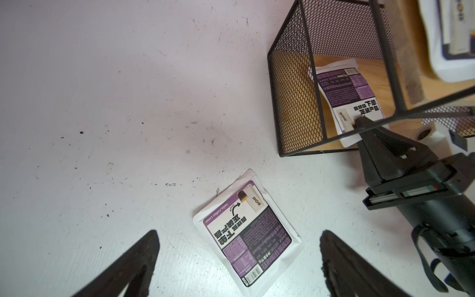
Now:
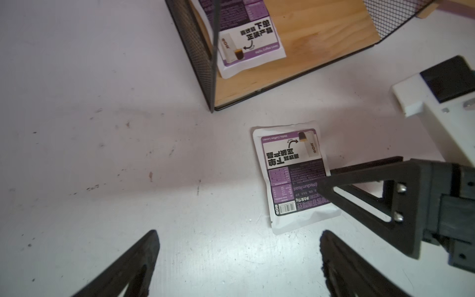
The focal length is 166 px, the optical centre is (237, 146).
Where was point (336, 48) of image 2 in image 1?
hidden
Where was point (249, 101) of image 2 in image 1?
[309, 156]
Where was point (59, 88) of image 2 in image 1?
[172, 95]
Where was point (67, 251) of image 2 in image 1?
[136, 231]
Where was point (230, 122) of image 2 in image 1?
[291, 169]
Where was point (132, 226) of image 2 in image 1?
[191, 229]
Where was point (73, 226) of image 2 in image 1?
[147, 211]
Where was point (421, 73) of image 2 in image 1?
moved
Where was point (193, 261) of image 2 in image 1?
[230, 281]
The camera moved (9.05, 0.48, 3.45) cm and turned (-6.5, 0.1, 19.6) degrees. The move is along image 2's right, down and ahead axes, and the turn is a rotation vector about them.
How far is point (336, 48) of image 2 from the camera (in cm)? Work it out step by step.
Match in image 1: hidden, so can't triangulate
Estimated depth ≈ 24.7 cm
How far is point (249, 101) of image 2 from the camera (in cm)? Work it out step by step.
Match in image 1: (309, 156)
Lens distortion: small
Corrected for the turn = (309, 156) rotated by (6.5, -0.1, -19.6) degrees = (305, 113)
Disparity in x = 305 − 249 = 56 px
Pixels from centre = 305 − 237 = 68 px
Depth = (focal length × move right − pixels from centre × move ahead) ÷ disparity = (166 × 9.05 − 68 × 3.45) ÷ 56 = (1502.3 − 234.6) ÷ 56 = 1267.7 ÷ 56 = 22.6 cm
